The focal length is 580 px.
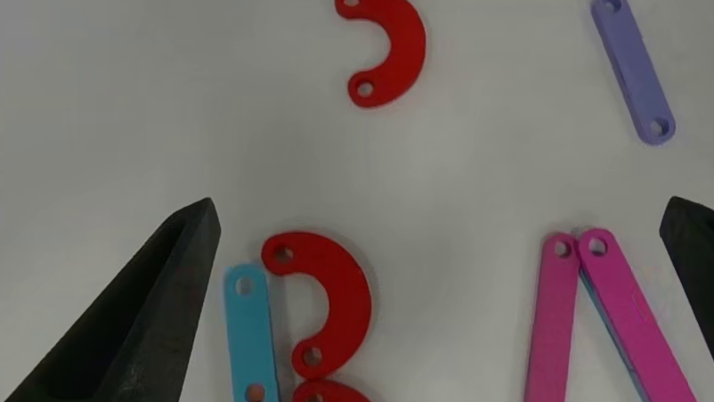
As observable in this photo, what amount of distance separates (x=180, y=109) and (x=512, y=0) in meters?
0.19

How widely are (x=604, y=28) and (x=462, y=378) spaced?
0.20 metres

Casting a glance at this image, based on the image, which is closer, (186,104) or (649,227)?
(649,227)

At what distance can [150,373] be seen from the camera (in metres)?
0.09

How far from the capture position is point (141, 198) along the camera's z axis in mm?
296

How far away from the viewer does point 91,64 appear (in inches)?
12.43

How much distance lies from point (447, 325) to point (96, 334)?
8.30 inches

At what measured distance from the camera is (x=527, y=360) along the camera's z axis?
0.886 feet

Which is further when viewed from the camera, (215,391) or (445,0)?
(445,0)

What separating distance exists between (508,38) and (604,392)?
0.623 ft

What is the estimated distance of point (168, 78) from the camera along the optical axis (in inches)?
12.28

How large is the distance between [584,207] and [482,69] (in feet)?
0.29

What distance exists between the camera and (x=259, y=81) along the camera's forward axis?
30.9 centimetres

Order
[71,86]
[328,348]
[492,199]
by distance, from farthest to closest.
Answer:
[71,86], [492,199], [328,348]

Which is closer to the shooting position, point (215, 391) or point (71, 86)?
point (215, 391)

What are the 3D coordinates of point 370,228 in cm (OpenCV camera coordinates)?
(0.7, 1.4, 28.8)

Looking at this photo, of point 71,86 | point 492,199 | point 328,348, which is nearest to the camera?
point 328,348

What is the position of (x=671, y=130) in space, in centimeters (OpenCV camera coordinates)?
(16.3, -3.7, 28.9)

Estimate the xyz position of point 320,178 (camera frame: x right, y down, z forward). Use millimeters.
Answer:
(-18, -11, 295)

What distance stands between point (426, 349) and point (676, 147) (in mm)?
169

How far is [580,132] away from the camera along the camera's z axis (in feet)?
0.97

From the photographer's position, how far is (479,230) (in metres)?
0.29

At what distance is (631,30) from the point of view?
0.30 meters
